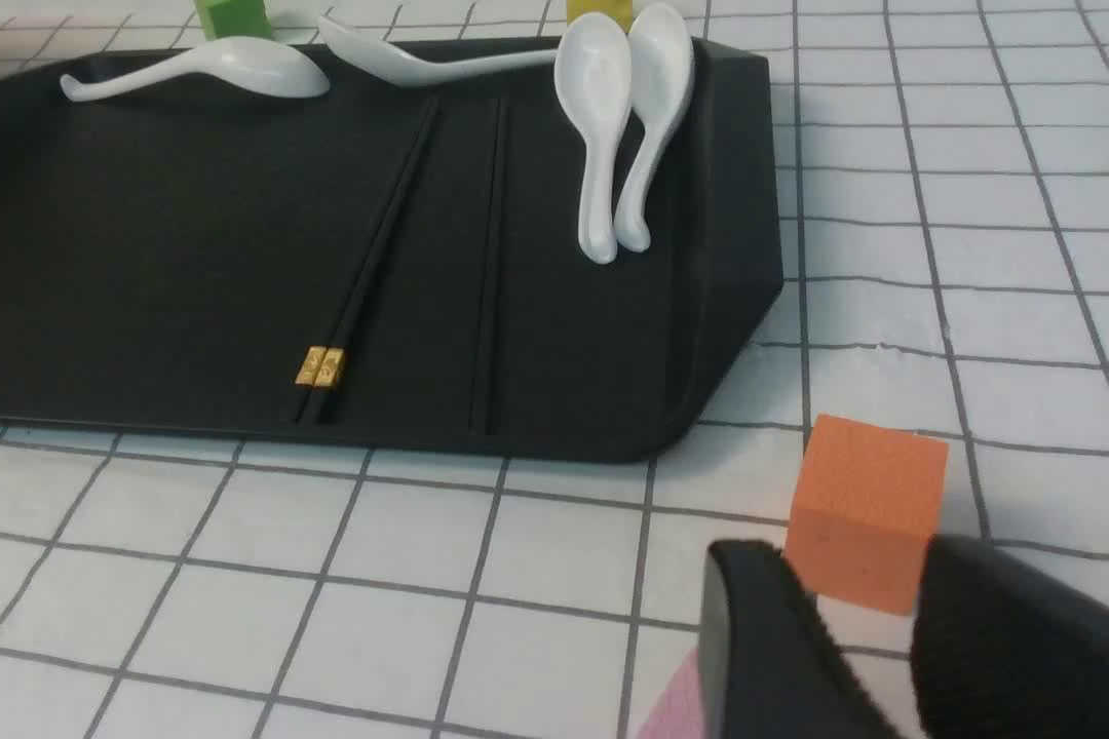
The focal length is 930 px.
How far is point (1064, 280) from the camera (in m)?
0.336
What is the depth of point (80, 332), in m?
0.382
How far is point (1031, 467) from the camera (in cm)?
28.0
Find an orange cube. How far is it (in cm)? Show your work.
Location: (867, 507)
Edges: (844, 601), (886, 428)
Size in the image = √((886 − 844)² + (601 − 428)²) = 178 px
Physical size ≈ 4.8 cm
Distance = focal length × physical size / size in the image = 930 × 4.8 / 178 = 25.1 cm
